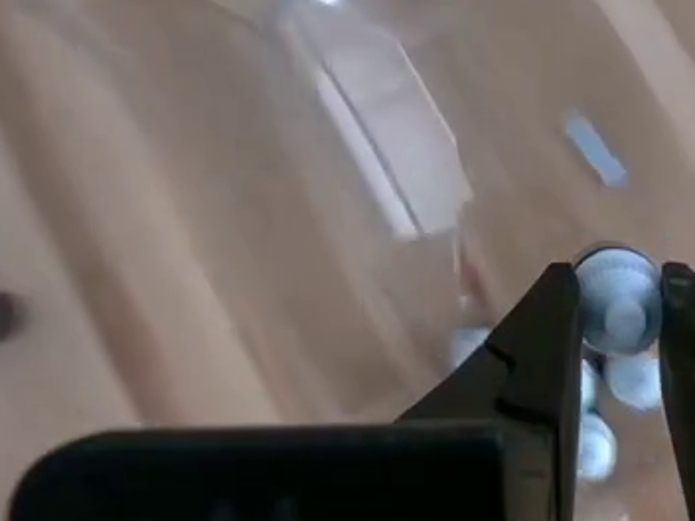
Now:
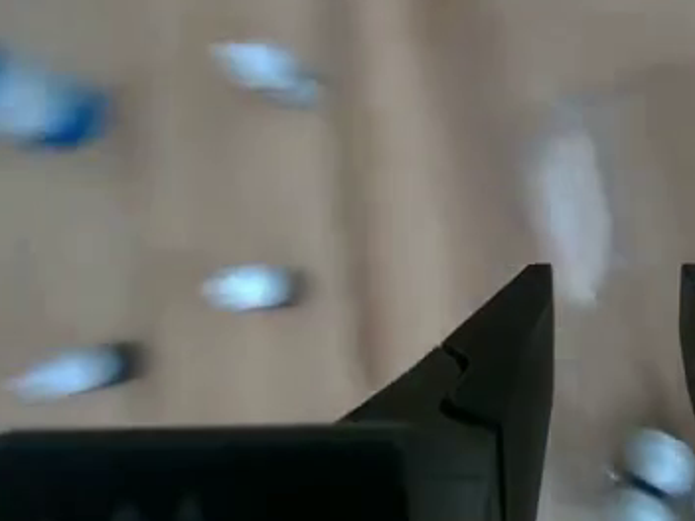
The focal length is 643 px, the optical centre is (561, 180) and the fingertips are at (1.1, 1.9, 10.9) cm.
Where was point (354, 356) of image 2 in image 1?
[116, 372]
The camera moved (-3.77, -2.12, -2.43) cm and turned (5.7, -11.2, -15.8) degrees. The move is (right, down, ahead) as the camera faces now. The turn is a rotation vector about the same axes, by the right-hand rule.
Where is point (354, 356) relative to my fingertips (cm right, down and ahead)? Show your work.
Match in image 1: (116, 372)
Lens distortion: small
Without the rotation = (116, 372) rotated by (-5.7, 11.2, 15.8) degrees = (234, 315)
Disparity in x = 234 − 354 = -120 px
Pixels from centre = 234 − 561 = -327 px
Depth = (focal length × move right − pixels from centre × move ahead) ÷ disparity = (643 × (-3.77) − (-327) × (-2.43)) ÷ (-120) = (-2424.11 − 794.61) ÷ (-120) = -3218.72 ÷ (-120) = 26.8 cm
Right of the camera = (x − centre x) × depth ÷ focal length = (354 − 561) × 26.8 ÷ 643 = -8.6 cm
Down from the camera = (y − centre y) × depth ÷ focal length = (356 − 180) × 26.8 ÷ 643 = 7.3 cm
Offset = (right, down, depth) − fingertips = (-8.6, 7.3, 26.8) − (1.1, 1.9, 10.9) = (-9.7, 5.4, 15.9) cm
Between the fingers? no
